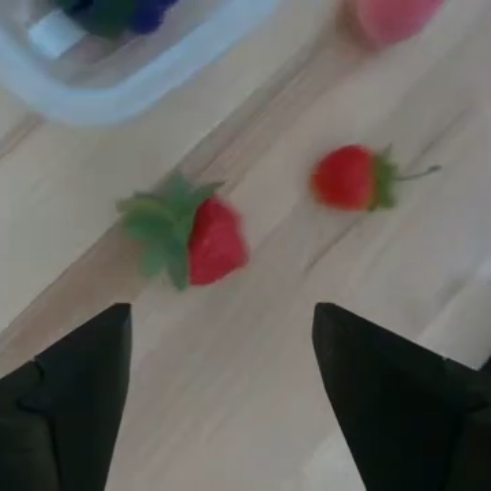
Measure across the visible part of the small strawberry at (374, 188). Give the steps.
Real size: about 2.2 cm
Edge pixels: (374, 209), (376, 154)
Size in pixels = sqrt((376 - 374)^2 + (209 - 154)^2) = 55 px
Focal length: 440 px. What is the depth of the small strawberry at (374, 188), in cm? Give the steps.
Depth = focal length * real size / size in pixels = 440 * 2.2 / 55 = 17.6 cm
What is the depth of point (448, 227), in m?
0.210
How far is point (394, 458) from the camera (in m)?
0.073
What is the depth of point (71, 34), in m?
0.149
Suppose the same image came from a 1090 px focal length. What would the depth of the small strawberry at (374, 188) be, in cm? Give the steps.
Depth = focal length * real size / size in pixels = 1090 * 2.2 / 55 = 43.6 cm
